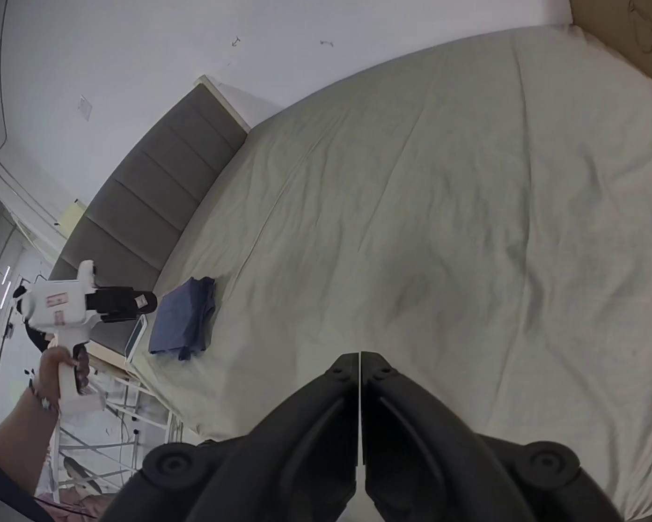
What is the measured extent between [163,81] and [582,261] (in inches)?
68.00

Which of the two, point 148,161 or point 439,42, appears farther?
point 148,161

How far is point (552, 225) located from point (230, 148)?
1245mm

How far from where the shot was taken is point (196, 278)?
25.09 inches

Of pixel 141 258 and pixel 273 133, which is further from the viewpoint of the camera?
pixel 273 133

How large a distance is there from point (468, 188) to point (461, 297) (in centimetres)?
16.0

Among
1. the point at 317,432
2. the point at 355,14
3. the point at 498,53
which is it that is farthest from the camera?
the point at 355,14

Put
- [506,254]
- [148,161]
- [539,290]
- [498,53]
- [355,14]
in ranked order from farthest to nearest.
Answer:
1. [148,161]
2. [355,14]
3. [498,53]
4. [506,254]
5. [539,290]

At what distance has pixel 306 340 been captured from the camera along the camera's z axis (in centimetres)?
34.7

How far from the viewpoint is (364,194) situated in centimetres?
42.8

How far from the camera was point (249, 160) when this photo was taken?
0.898 metres

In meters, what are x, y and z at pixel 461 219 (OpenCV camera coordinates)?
(0.170, -0.052, 0.302)

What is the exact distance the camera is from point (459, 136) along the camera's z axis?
37.7cm

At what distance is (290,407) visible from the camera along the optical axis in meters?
0.073

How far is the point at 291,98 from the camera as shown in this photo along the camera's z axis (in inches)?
41.31

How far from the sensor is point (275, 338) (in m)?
0.378

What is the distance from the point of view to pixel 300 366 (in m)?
0.331

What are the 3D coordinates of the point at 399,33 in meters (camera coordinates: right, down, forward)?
(0.238, -0.814, 0.688)

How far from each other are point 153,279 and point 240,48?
990 millimetres

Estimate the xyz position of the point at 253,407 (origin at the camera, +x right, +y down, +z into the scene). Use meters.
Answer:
(-0.108, 0.208, 0.338)

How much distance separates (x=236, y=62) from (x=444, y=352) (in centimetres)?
130.0

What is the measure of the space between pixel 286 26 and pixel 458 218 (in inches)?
39.95

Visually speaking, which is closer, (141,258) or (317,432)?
(317,432)
